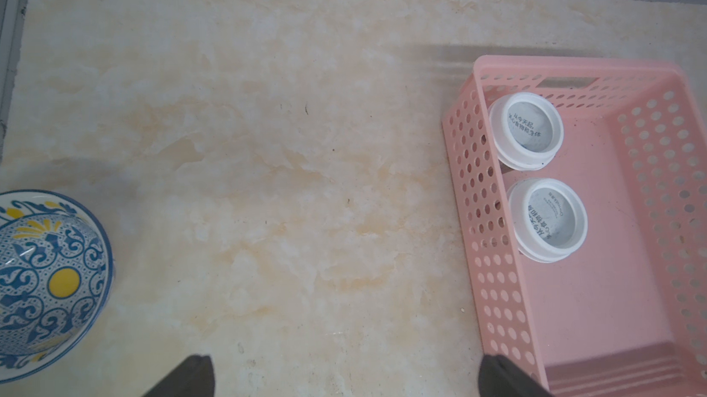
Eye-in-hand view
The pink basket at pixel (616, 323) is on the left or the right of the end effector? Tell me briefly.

Right, as far as I can tell.

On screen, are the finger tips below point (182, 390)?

No.

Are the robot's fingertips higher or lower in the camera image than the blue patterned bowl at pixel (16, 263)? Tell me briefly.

The robot's fingertips are lower in the camera image.

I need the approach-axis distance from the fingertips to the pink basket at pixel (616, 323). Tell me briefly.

Roughly 158 millimetres ahead of the tips.

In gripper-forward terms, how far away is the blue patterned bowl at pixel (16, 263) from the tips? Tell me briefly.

About 121 millimetres, forward only.

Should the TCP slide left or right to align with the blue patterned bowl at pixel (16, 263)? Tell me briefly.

The blue patterned bowl at pixel (16, 263)? left.

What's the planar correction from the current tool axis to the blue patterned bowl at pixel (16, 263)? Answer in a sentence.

Move the gripper 257 millimetres left and 58 millimetres down.

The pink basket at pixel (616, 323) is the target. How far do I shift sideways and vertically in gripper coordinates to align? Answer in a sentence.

The in-plane displacement from the gripper axis to the pink basket at pixel (616, 323) amounts to 305 millimetres right and 166 millimetres down.

